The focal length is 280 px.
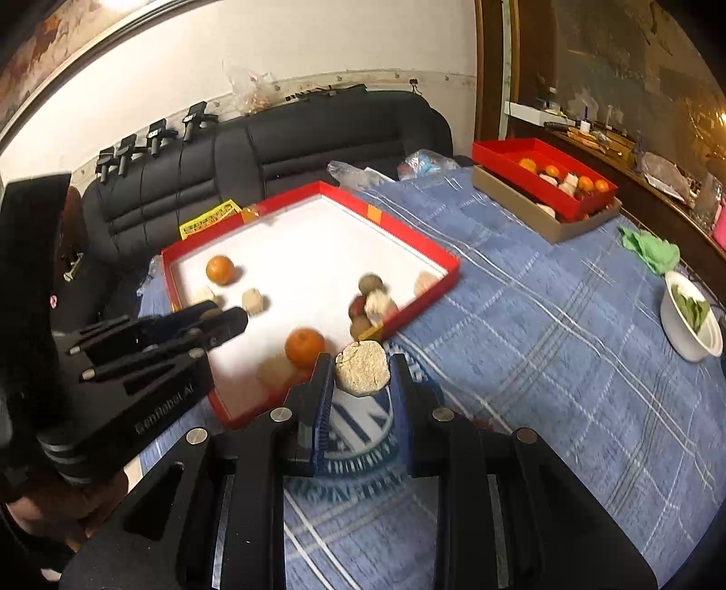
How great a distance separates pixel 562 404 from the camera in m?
0.18

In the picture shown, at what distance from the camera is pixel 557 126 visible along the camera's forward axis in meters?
0.65

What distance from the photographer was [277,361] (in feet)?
0.68

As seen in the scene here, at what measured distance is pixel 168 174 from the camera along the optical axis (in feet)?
2.91

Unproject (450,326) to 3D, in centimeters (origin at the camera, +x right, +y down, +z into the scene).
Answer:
(8.5, 2.8, 24.9)

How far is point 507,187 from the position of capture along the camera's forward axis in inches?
14.86

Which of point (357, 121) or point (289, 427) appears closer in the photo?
point (289, 427)

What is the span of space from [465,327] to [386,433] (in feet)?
0.40

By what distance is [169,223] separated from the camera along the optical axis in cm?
96.4

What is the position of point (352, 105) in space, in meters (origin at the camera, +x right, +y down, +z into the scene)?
(-0.026, -0.820, 1.000)

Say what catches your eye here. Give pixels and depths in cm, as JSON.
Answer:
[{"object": "beige cake", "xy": [363, 366], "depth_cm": 11.8}]

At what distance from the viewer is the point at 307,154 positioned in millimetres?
1036

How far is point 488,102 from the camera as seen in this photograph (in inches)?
40.34

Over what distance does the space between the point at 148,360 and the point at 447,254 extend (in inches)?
10.76

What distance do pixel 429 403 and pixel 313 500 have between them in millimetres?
136

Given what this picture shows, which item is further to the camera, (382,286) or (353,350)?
(382,286)

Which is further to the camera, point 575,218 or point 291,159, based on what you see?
point 291,159

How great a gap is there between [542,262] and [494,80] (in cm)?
127.5
